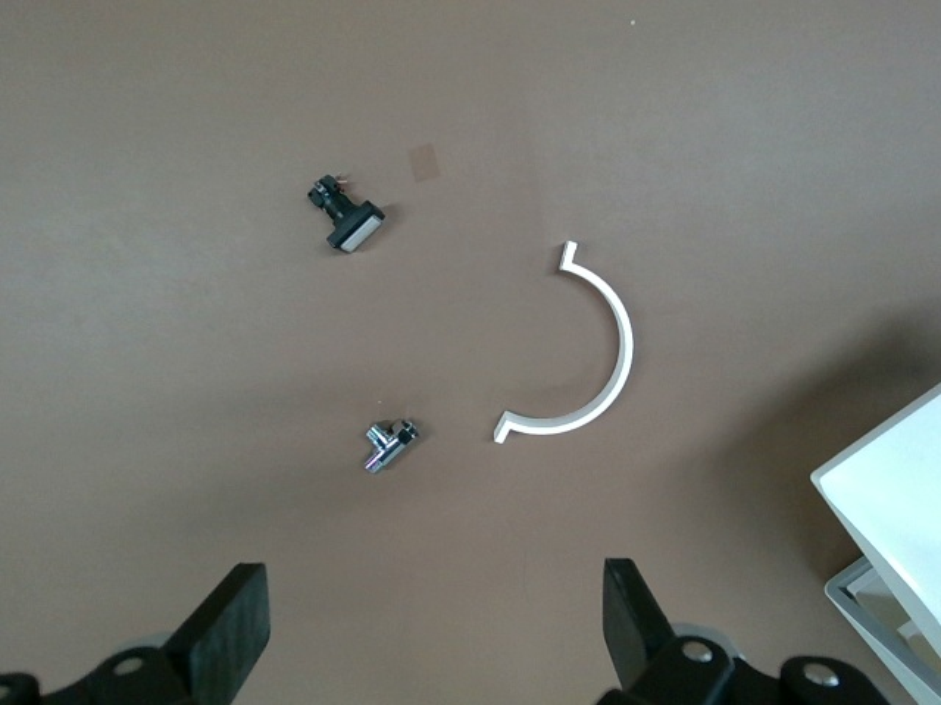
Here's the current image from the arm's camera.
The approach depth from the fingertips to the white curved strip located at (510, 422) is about 36.2cm.
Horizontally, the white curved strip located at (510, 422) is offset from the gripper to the right.
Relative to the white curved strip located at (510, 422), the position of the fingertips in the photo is lower.
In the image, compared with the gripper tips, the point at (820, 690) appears lower.
